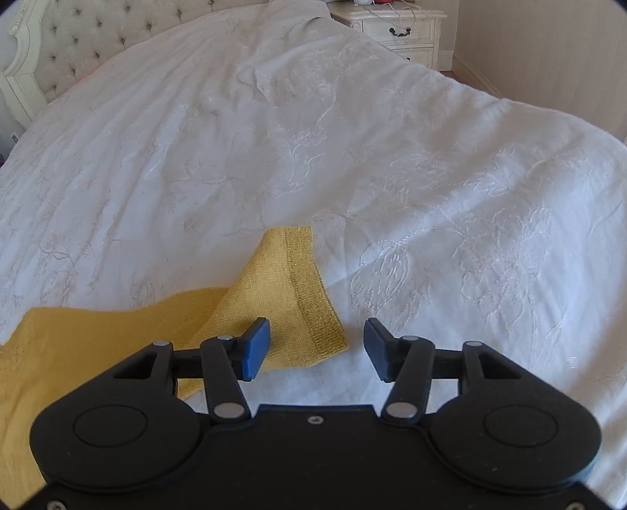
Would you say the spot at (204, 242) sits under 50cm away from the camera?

yes

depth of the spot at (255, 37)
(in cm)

about 58cm

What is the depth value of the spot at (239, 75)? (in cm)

about 49cm

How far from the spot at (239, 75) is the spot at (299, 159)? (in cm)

about 33cm

